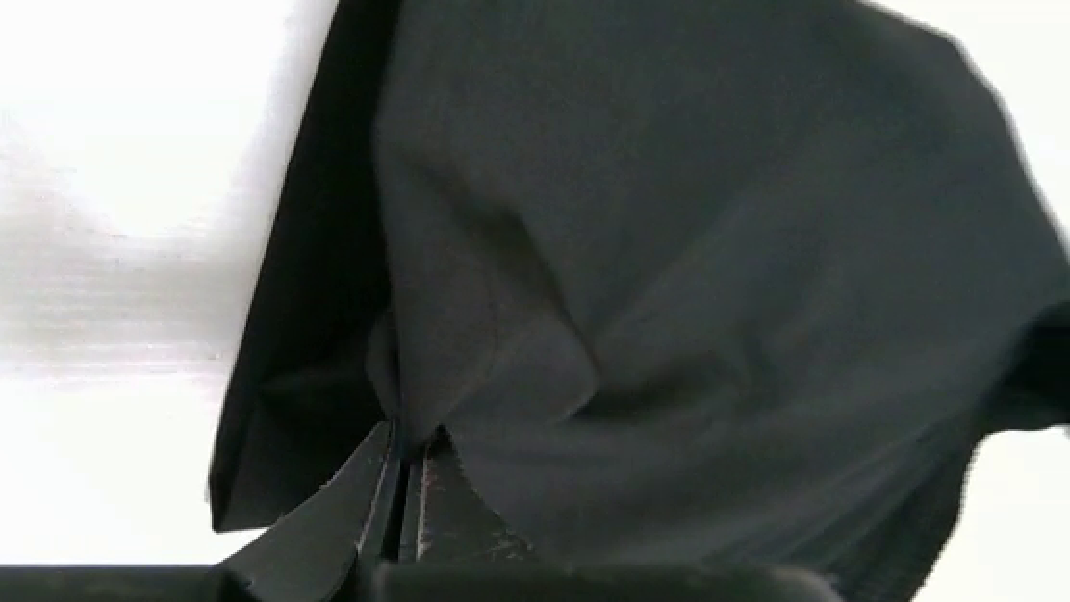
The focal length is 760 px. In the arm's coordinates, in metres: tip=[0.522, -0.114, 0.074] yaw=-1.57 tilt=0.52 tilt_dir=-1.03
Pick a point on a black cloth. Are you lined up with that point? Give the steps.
Black cloth: at (713, 272)
Spot straight below the gripper: (318, 302)
Error right in the picture: about 0.130 m
Error up in the picture: about -0.022 m, ignoring height (the point only appears above the landing spot because of the viewpoint)
Picture right, in the arm's axes = (cos(yaw), sin(yaw)) = (cos(-1.57), sin(-1.57)) = (0.001, -1.000)
Picture up, in the arm's axes = (-sin(yaw), cos(yaw)) = (1.000, 0.001)
Move = error right * picture right + error up * picture up = 0.130 * (0.001, -1.000) + (-0.022) * (1.000, 0.001) = (-0.022, -0.130) m
New position = tip + move = (0.522, -0.114) + (-0.022, -0.130) = (0.500, -0.244) m
Distance to move = sqrt((-0.022)^2 + (-0.130)^2) = 0.132 m
Lined up (within 0.02 m)? 0.132 >= 0.02, so no
